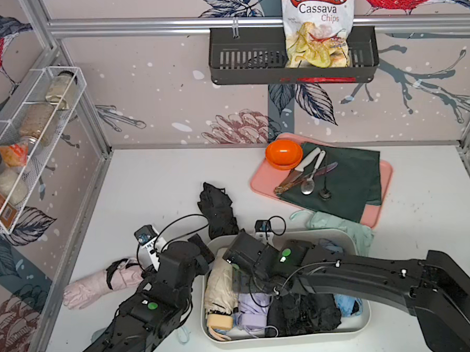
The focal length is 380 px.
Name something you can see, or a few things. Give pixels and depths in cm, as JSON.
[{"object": "pink plastic tray", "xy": [301, 141], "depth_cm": 122.9}, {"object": "silver spoon", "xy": [308, 186], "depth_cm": 112.1}, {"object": "dark green cloth napkin", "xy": [341, 182], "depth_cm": 111.9}, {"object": "orange plastic bowl", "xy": [282, 154], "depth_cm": 116.6}, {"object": "gold handled knife", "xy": [294, 174], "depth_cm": 115.6}, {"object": "white wire spice rack", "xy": [28, 136], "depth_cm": 76.5}]
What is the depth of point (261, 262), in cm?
65.6
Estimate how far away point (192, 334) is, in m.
0.86
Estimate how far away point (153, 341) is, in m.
0.58
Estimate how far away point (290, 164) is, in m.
1.12
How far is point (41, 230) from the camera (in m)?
0.96
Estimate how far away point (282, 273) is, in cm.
60.6
